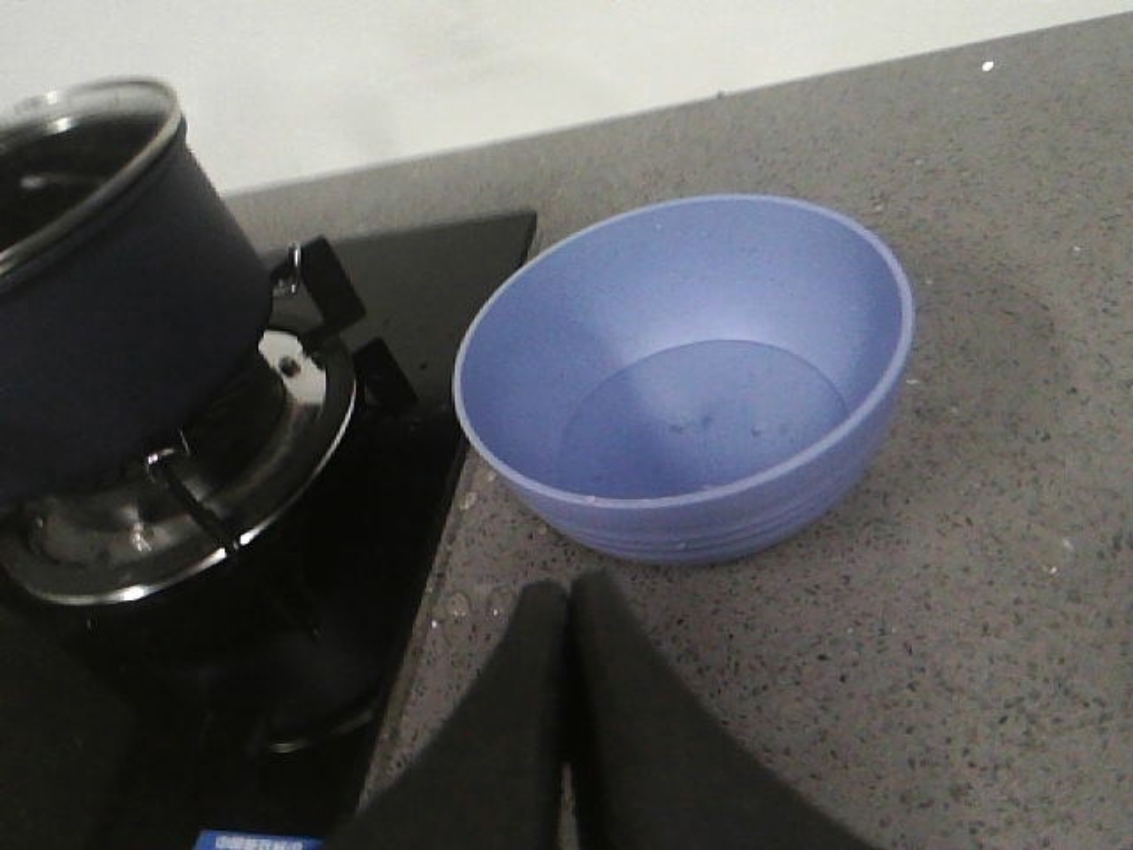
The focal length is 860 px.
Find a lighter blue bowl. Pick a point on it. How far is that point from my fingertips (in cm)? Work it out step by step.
Where the fingertips would meet: at (578, 641), depth: about 11.7 cm
Lighter blue bowl: at (678, 381), depth: about 34.5 cm
Forward = object depth - fingertip depth = 34.5 - 11.7 = 22.8 cm
Right of the fingertips: about 4.1 cm
Down from the fingertips: about -4.2 cm
Straight-line distance = sqrt(forward^2 + right^2 + down^2) = sqrt(22.8^2 + 4.1^2 + (-4.2)^2) = 23.5 cm
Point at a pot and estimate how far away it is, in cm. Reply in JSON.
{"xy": [135, 287], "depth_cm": 29.9}
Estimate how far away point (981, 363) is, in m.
0.328
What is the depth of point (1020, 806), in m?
0.224
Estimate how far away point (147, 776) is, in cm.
29.6
